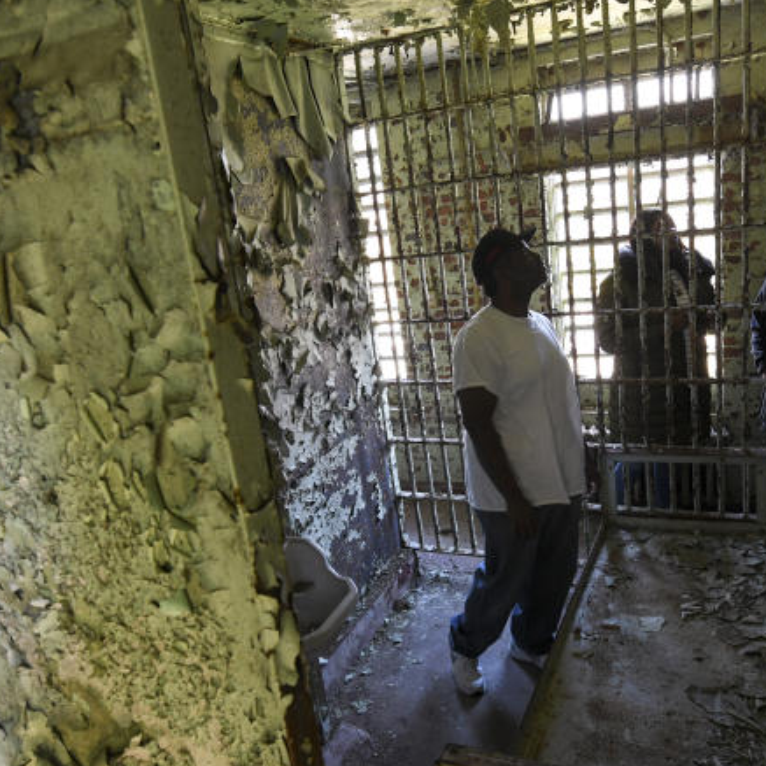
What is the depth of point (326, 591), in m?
1.699
